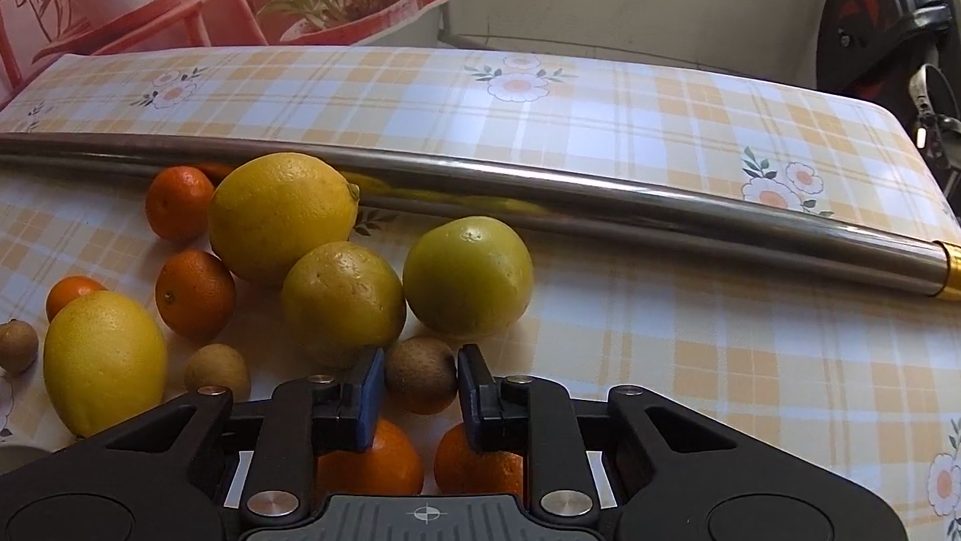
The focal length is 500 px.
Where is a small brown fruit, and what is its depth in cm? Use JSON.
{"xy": [420, 374], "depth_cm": 13.3}
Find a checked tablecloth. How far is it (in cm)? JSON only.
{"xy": [645, 321], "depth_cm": 18.6}
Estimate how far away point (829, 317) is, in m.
0.170
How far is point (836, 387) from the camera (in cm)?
14.9
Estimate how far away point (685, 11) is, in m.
1.058
